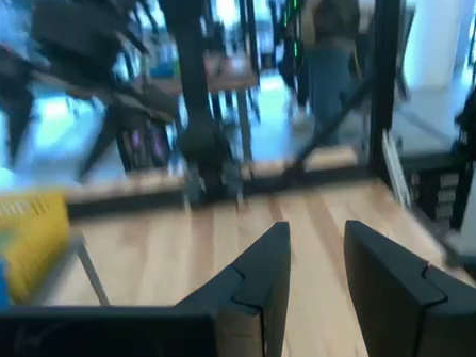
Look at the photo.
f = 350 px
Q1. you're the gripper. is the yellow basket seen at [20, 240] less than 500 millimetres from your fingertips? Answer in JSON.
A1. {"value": true}

